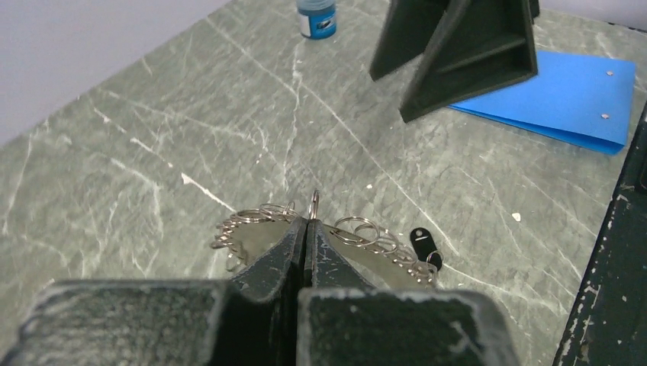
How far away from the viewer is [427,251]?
0.332m

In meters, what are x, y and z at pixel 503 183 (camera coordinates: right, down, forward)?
(0.206, -0.002, 0.374)

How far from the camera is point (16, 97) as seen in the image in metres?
0.469

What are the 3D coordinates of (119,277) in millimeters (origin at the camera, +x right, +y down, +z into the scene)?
(-216, 98, 348)

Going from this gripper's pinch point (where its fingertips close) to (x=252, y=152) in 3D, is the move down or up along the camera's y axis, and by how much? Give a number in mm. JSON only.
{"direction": "up", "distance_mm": 60}

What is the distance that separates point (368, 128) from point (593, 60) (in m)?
0.329

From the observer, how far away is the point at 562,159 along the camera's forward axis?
38.5 centimetres

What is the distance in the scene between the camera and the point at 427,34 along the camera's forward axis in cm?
27.3

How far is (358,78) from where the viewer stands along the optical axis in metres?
0.499

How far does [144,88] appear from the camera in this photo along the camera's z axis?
0.527 metres

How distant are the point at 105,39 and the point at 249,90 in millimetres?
254

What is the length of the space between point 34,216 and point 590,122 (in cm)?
68.6

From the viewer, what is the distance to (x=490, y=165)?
389 mm

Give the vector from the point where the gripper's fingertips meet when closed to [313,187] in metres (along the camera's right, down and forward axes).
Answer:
(-0.005, -0.015, 0.244)

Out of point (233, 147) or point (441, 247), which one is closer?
point (441, 247)

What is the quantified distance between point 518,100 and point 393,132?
0.172 m

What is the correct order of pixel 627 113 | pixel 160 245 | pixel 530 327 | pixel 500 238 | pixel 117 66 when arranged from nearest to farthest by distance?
pixel 530 327 < pixel 500 238 < pixel 160 245 < pixel 627 113 < pixel 117 66

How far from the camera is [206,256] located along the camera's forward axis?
353mm

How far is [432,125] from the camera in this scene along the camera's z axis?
433 millimetres

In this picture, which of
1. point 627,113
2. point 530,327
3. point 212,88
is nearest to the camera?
point 530,327

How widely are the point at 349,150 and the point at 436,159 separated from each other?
108mm

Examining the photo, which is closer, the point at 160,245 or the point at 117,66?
the point at 160,245

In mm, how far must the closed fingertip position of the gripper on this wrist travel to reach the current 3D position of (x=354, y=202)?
231

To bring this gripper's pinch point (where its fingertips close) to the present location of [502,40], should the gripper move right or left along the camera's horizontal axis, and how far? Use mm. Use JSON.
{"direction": "right", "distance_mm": 109}

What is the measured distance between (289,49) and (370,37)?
0.455 ft

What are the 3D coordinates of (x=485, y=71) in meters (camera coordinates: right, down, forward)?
(0.100, -0.070, 0.201)

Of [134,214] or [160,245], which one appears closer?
[160,245]
